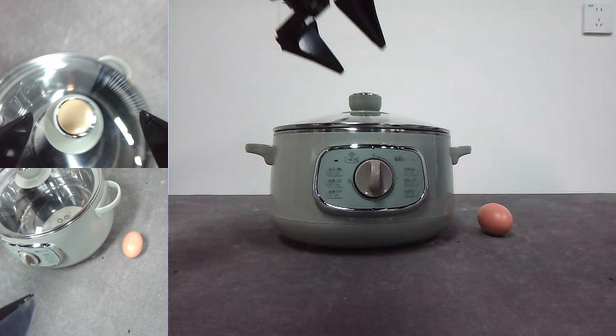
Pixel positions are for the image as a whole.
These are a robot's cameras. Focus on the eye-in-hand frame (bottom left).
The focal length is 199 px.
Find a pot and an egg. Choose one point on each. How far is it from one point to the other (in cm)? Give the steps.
Pot: pixel (78, 239), depth ≈ 36.4 cm
Egg: pixel (133, 244), depth ≈ 40.4 cm
Gap across the image ≈ 10.5 cm
Depth gap = 40.4 - 36.4 = 4.0 cm
Distance = sqrt(gap across the image^2 + depth gap^2) = sqrt(10.5^2 + 4.0^2) = 11.2 cm
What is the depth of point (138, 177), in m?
0.526
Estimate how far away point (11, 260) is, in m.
0.486
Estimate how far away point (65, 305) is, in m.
0.409
